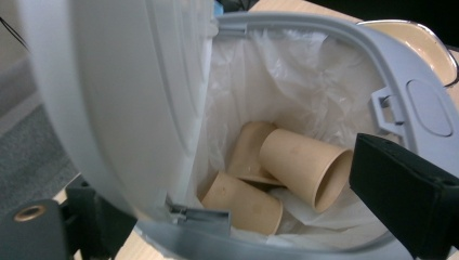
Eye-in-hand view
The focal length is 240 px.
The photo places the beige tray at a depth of 0.36 m.
